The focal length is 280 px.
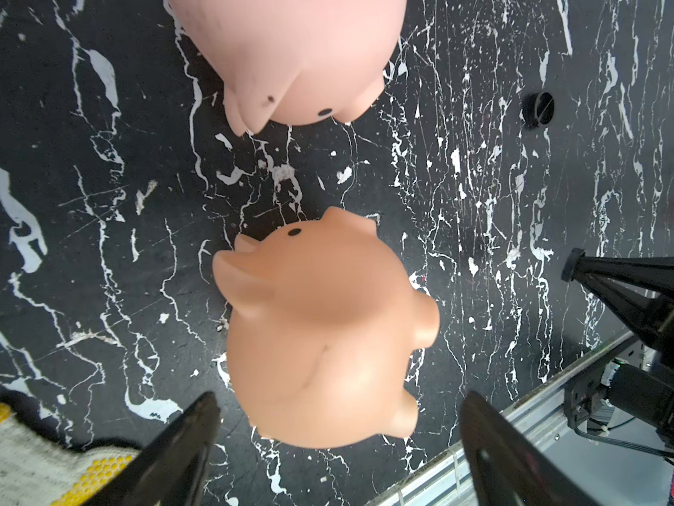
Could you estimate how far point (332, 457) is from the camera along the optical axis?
25.4 centimetres

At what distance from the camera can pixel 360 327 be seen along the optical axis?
120 millimetres

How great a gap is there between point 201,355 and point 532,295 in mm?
352

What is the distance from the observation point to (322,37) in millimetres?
107

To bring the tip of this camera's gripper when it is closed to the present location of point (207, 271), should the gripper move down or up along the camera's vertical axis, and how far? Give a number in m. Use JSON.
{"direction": "up", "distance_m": 0.037}

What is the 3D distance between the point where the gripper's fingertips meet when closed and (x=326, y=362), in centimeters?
2.3

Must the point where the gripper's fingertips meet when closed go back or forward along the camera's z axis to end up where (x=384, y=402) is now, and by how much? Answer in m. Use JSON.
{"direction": "forward", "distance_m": 0.035}

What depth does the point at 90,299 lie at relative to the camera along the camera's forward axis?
0.545 feet

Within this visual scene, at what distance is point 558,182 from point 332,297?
335mm

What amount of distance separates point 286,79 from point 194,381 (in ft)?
0.611

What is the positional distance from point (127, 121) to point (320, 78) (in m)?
0.118

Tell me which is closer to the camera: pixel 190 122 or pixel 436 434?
pixel 190 122

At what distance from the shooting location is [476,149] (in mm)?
260

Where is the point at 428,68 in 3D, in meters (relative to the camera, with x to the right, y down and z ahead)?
(0.075, -0.141, 0.226)

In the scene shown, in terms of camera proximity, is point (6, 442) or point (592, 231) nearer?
point (6, 442)

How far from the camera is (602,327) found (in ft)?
1.356

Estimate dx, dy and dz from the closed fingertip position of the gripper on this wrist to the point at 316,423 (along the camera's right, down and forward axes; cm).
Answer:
(-1.0, 2.0, 2.7)

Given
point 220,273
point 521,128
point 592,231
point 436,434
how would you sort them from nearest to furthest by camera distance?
point 220,273
point 521,128
point 436,434
point 592,231

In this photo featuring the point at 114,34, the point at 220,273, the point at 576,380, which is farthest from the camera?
the point at 576,380

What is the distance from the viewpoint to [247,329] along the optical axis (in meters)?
0.128

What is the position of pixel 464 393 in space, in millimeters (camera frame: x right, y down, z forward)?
(140, 144, 311)

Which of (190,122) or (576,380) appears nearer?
(190,122)

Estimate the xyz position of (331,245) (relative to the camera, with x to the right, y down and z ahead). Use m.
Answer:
(-0.003, -0.004, 0.132)

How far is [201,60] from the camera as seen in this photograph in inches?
6.57

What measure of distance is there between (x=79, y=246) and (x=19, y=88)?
2.99 inches

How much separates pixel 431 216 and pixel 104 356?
0.834ft

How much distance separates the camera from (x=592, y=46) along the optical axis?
30.1 centimetres
